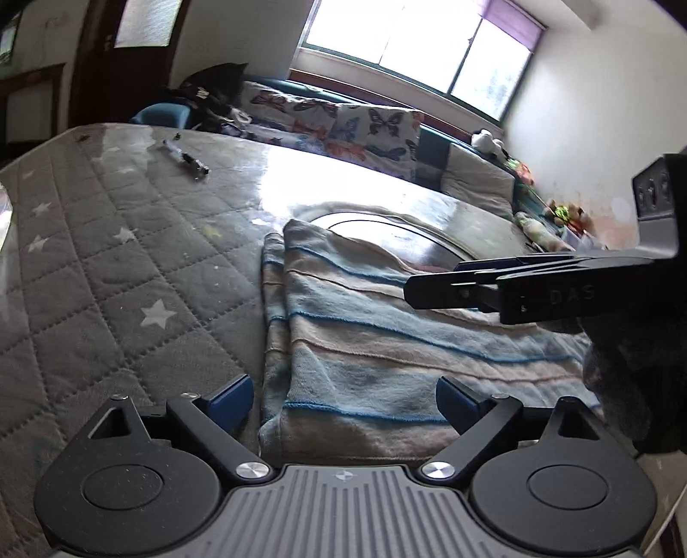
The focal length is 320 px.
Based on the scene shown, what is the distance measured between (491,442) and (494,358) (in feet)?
0.689

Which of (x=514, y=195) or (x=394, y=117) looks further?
(x=514, y=195)

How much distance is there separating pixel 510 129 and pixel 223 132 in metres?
2.724

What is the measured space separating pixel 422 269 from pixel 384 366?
0.169m

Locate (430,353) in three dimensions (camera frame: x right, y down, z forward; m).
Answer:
(0.060, 0.038, 0.228)

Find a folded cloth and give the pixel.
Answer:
(365, 330)

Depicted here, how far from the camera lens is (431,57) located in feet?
7.316

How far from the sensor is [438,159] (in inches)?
79.21

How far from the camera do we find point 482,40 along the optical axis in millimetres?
2091

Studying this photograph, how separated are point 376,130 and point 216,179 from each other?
1.693 metres

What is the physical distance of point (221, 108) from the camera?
125.6 cm

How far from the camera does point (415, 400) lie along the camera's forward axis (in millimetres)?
182

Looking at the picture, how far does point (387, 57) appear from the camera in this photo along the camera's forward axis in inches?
87.03

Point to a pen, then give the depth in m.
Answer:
(185, 159), 0.357 m

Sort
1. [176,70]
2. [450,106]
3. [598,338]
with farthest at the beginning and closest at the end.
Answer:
1. [450,106]
2. [176,70]
3. [598,338]

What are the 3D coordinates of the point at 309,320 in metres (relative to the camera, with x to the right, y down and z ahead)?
(-0.024, 0.011, 0.199)

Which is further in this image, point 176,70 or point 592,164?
point 592,164

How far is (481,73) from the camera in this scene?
7.650 ft

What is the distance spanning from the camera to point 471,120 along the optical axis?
2.537 m

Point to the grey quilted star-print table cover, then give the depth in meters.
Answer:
(128,266), 0.200 meters
